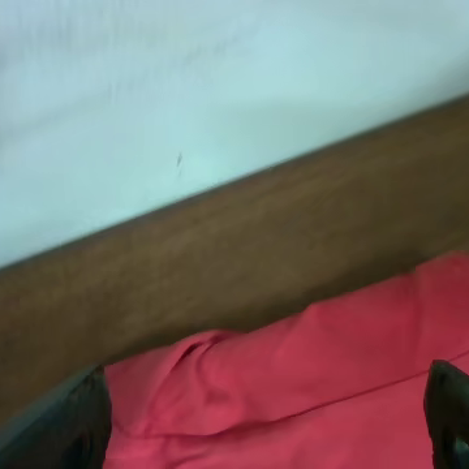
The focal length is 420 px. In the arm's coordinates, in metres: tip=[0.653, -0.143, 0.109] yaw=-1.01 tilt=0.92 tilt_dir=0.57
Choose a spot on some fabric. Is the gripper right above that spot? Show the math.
Fabric: pixel (293, 395)
Spot straight below the gripper: (272, 415)
Error right in the picture ≈ 0.010 m
Error up in the picture ≈ 0.009 m
Picture right, in the arm's axes = (cos(yaw), sin(yaw)) = (cos(-1.01), sin(-1.01)) = (0.532, -0.847)
Picture up, in the arm's axes = (-sin(yaw), cos(yaw)) = (0.847, 0.532)
Move = error right × picture right + error up × picture up = 0.010 × (0.532, -0.847) + 0.009 × (0.847, 0.532) = (0.013, -0.004) m
Target = tip + move = (0.653, -0.143) + (0.013, -0.004) = (0.666, -0.147) m
Length of the move = √(0.013² + (-0.004)²) = 0.014 m
Lined up (within 0.02 m)? 0.014 < 0.02, so yes
